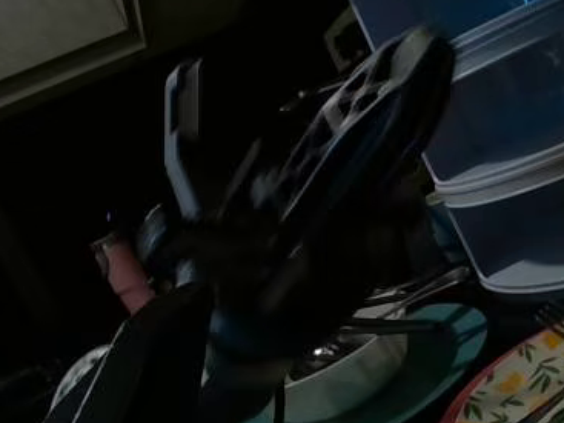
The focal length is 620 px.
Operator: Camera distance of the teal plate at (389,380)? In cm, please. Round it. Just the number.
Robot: 45
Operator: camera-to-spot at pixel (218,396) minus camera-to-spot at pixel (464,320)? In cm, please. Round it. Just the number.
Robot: -23
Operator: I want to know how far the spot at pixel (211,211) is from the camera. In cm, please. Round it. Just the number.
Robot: 21
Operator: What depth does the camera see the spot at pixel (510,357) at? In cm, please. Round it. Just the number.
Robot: 37
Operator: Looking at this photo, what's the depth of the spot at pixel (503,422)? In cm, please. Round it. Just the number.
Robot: 32
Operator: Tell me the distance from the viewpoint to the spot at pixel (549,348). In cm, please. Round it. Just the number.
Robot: 36
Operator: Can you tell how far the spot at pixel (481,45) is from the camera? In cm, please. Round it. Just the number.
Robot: 44
